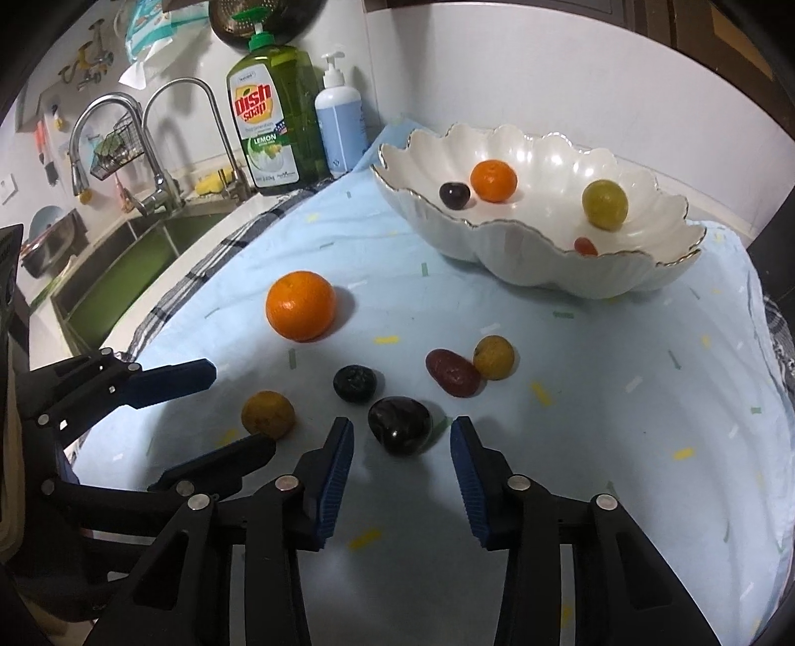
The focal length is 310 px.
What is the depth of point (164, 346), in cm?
19.3
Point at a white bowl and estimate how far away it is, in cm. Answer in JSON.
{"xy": [547, 271], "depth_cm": 14.7}
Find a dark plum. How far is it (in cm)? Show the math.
Position in the image: (400, 425)
Opposite edges: (377, 400), (422, 445)
Size in pixels = sqrt((422 - 377)^2 + (445 - 400)^2) = 64 px
Real size: about 2.8 cm
Depth = focal length * real size / size in pixels = 310 * 2.8 / 64 = 13.6 cm
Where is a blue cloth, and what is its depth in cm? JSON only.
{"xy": [621, 447], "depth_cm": 11.9}
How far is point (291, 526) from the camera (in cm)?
6.3
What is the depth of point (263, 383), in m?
0.168
